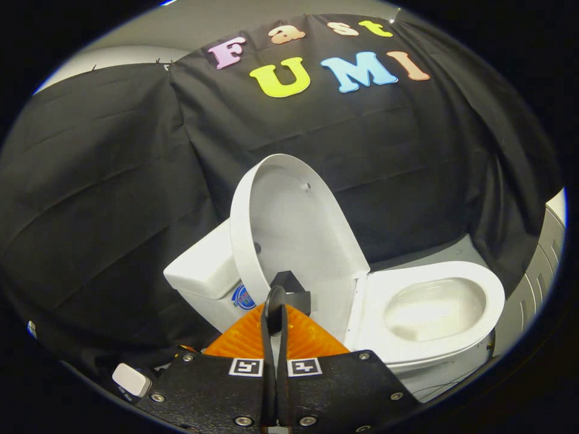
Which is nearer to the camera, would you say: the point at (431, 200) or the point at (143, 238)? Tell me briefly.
The nearer one is the point at (143, 238).
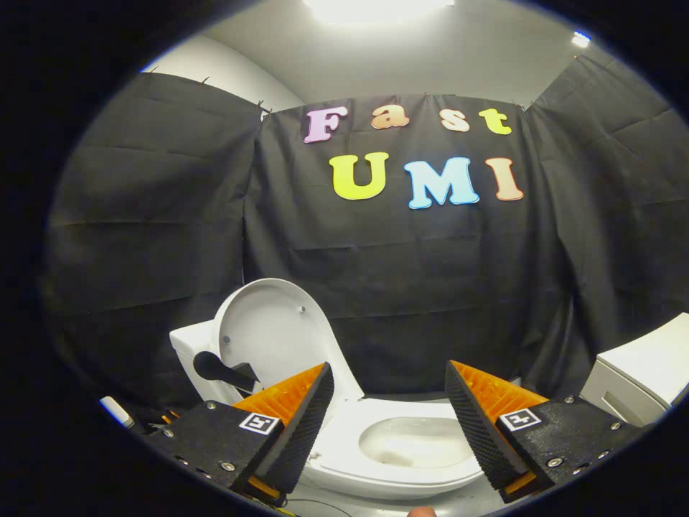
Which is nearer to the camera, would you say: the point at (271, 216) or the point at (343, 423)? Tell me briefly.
The nearer one is the point at (343, 423).
